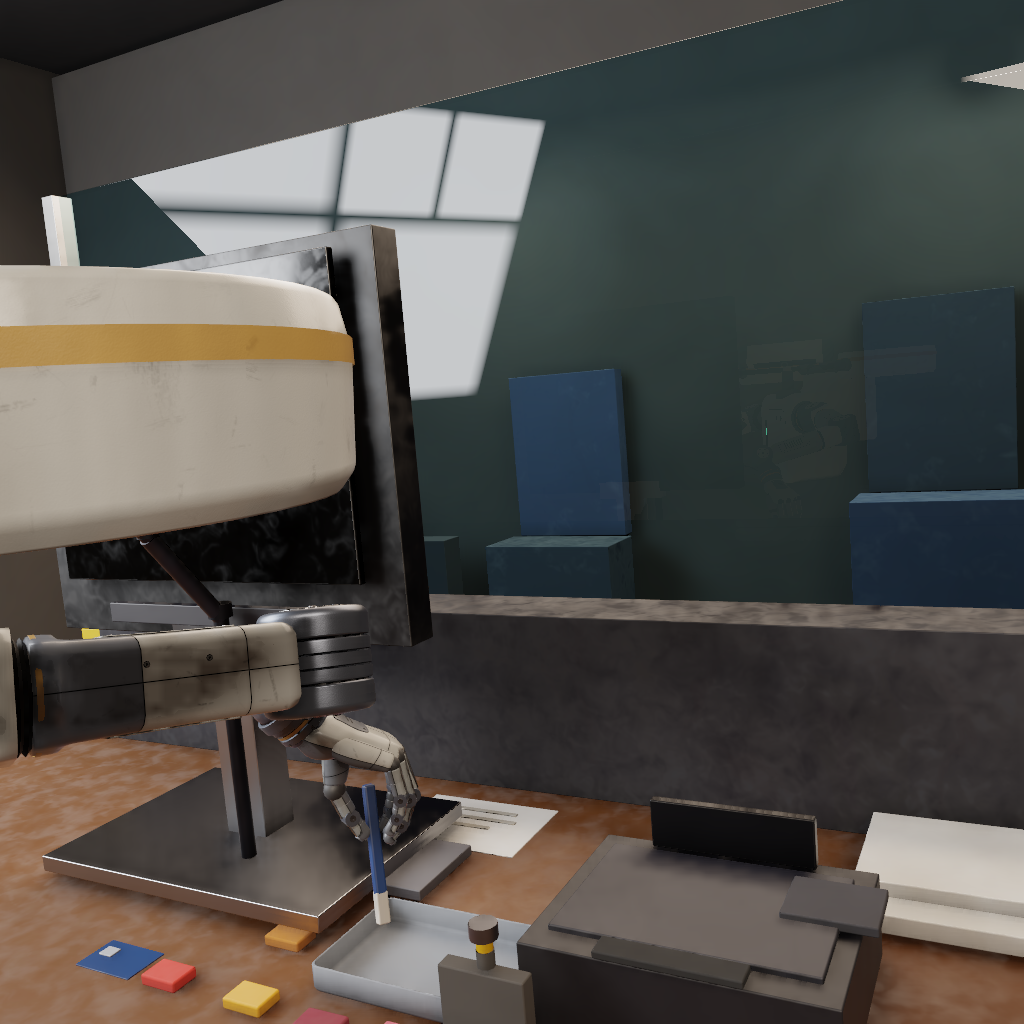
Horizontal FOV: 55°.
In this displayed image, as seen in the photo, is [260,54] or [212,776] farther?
[260,54]

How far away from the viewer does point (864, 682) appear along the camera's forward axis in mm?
1258

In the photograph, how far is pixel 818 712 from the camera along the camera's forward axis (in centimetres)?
129.1

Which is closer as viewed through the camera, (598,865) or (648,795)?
(598,865)

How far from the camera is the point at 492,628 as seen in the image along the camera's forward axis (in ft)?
4.93

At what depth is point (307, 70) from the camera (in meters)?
2.97

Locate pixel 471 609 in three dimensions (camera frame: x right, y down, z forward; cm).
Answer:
(-6.4, 15.5, 155.0)

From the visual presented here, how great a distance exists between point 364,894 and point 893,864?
2.064 ft

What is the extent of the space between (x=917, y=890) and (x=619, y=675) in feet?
1.59

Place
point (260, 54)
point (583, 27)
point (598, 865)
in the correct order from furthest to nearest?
point (260, 54), point (583, 27), point (598, 865)

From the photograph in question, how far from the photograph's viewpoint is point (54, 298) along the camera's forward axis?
0.911 ft

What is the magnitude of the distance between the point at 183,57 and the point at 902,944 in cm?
324.9

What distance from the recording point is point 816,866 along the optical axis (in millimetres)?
1018

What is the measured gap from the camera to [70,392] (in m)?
0.28

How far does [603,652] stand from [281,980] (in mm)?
609

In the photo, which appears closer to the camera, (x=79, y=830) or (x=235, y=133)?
(x=79, y=830)

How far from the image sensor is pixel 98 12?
299.6cm

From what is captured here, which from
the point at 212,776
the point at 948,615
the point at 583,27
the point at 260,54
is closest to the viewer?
the point at 948,615

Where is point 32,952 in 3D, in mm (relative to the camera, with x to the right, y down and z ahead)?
(-573, 526, 1164)

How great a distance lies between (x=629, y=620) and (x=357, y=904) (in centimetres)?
52.4

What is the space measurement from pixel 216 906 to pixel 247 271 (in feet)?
2.55

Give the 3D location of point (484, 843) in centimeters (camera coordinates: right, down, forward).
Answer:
(-3.8, 45.8, 134.7)

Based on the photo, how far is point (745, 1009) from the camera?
32.77 inches
